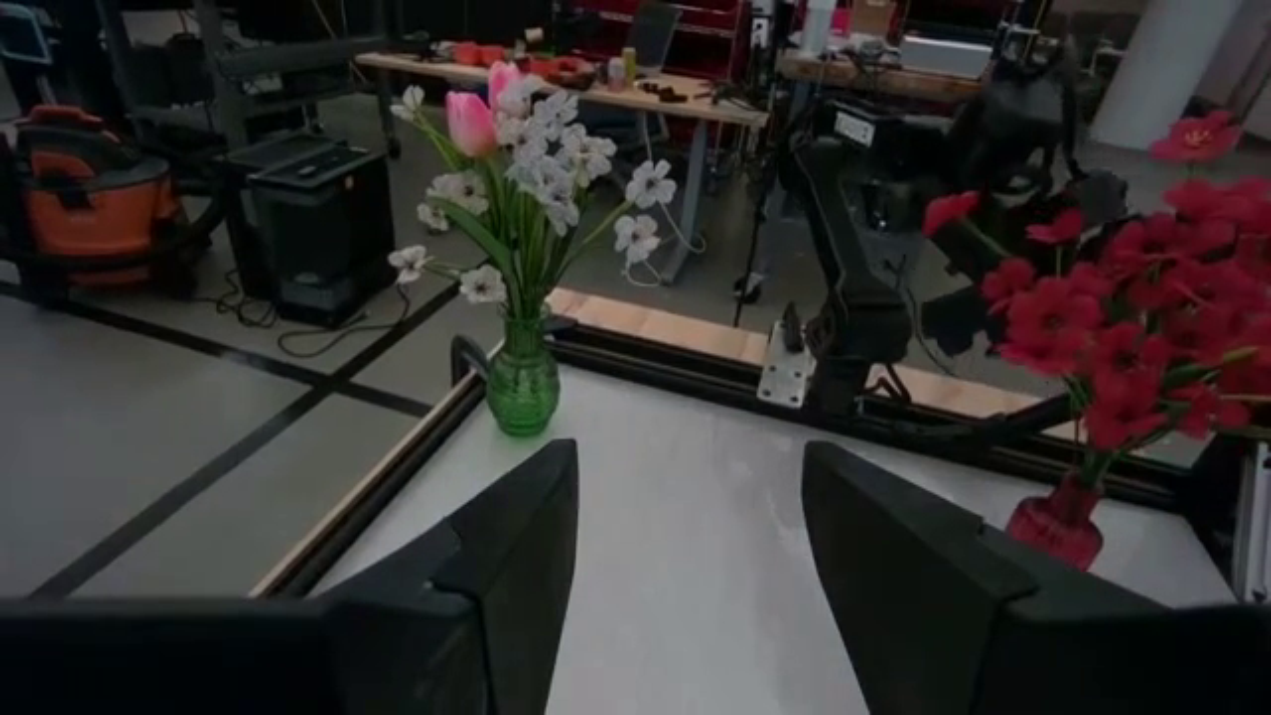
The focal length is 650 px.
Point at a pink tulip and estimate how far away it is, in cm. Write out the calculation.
Location: (469, 118)
Edge pixels: (471, 94), (471, 157)
Apparent size = 157 - 94 = 63 px
Real size: about 4.3 cm
Depth = focal length * real size / apparent size = 650 * 4.3 / 63 = 44.4 cm
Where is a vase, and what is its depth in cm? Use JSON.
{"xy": [1053, 525], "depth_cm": 48.0}
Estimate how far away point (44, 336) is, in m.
2.147
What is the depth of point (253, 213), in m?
2.259
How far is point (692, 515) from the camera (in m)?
0.586
